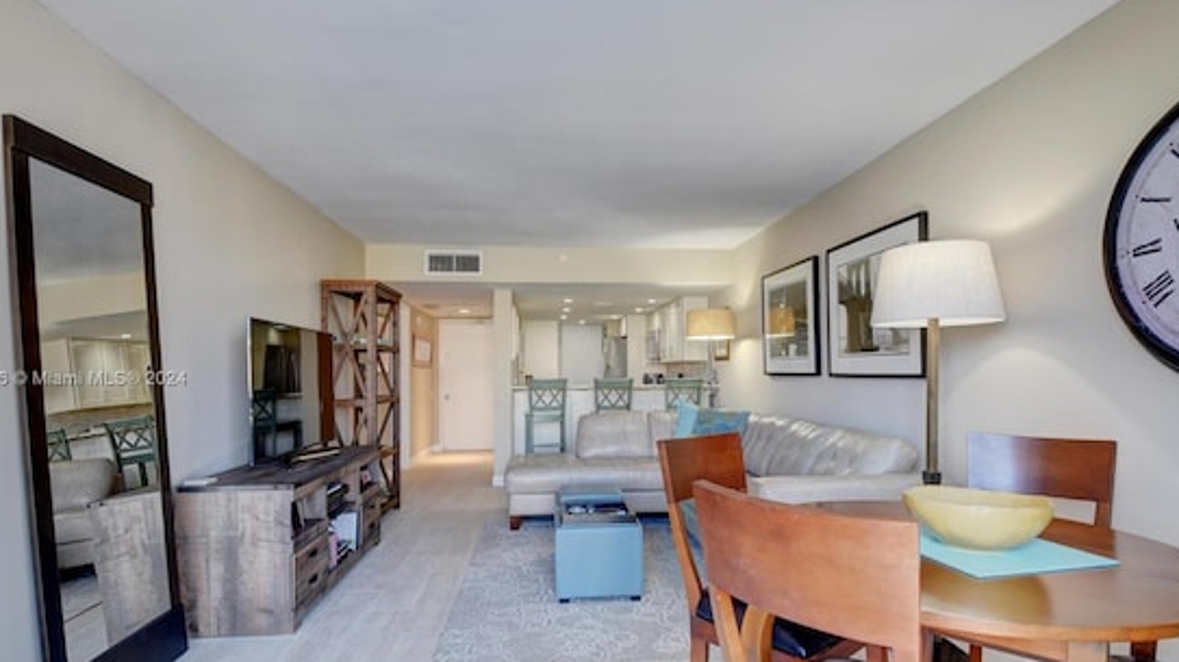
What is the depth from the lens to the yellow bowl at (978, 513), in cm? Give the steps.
Edges: (903, 500), (1053, 516)
Physical size across the view: about 31.9 cm
Size in the image = sqrt((1053 - 903)^2 + (516 - 500)^2) = 151 px
Focal length: about 620 px
Distance = focal length * physical size / size in the image = 620 * 31.9 / 151 = 131.0 cm
